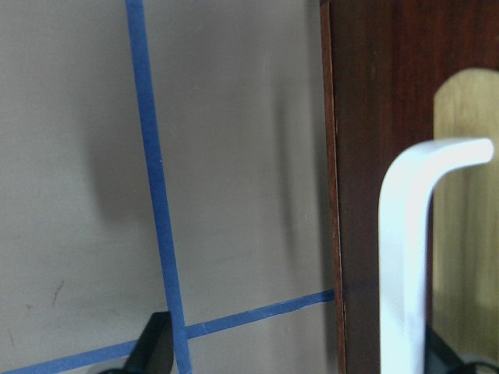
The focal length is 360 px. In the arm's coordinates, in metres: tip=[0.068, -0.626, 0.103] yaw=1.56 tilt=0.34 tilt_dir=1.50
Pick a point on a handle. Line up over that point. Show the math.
Handle: pixel (405, 257)
Where the gripper would land: (220, 251)
Error right in the image: about 0.033 m
Error up in the image: about 0.036 m
Image right, in the arm's axes = (cos(yaw), sin(yaw)) = (cos(1.56), sin(1.56)) = (0.011, 1.000)
Image up, in the arm's axes = (-sin(yaw), cos(yaw)) = (-1.000, 0.011)
Move = error right * image right + error up * image up = 0.033 * (0.011, 1.000) + 0.036 * (-1.000, 0.011) = (-0.036, 0.033) m
Target = tip + move = (0.068, -0.626) + (-0.036, 0.033) = (0.032, -0.593) m
Length of the move = sqrt((-0.036)^2 + 0.033^2) = 0.049 m
Lined up already (within 0.02 m)? 0.049 >= 0.02, so no
